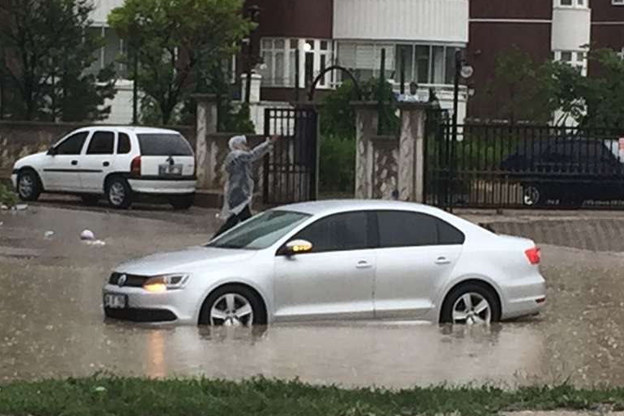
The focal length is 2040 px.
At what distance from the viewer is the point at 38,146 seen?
4728 cm

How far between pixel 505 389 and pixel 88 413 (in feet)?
11.4

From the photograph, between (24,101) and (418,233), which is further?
(24,101)

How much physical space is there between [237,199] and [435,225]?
6.96 metres

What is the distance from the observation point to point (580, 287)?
26.4 m

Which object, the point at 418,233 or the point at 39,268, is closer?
the point at 418,233

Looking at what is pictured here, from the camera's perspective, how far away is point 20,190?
142ft

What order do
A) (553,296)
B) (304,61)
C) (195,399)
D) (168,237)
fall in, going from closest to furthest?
1. (195,399)
2. (553,296)
3. (168,237)
4. (304,61)

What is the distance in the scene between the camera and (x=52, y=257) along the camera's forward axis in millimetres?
29591

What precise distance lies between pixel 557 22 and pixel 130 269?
49898 mm

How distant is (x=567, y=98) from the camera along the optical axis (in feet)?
174

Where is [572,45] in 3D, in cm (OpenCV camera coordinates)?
(871, -545, 6834)

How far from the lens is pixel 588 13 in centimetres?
6930

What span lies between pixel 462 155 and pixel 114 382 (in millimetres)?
26725

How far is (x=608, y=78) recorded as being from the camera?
5319 cm

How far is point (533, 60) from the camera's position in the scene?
62938 millimetres

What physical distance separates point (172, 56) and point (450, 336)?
102ft

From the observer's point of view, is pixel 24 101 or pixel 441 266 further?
pixel 24 101

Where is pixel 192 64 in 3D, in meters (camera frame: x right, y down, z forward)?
(-2.89, -3.48, 49.41)

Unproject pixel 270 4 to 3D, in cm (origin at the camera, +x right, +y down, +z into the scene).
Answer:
(-125, -610, 6126)

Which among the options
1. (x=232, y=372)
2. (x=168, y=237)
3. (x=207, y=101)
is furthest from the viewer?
(x=207, y=101)

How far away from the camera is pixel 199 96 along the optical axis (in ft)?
147

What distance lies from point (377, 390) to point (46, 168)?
95.3ft
